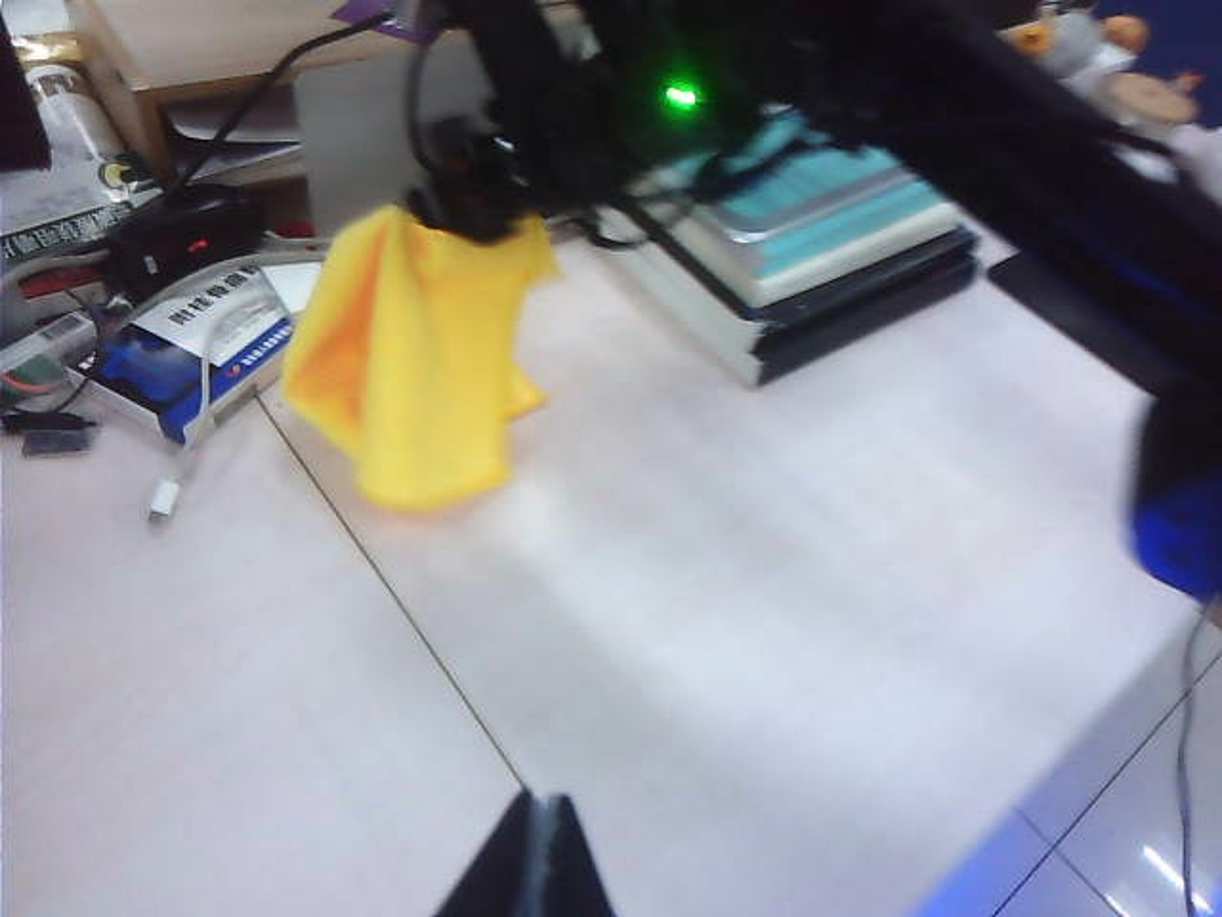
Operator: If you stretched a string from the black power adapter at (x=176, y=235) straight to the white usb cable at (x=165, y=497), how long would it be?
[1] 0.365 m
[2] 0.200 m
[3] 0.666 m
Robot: 2
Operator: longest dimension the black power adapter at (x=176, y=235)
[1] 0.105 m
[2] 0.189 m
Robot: 1
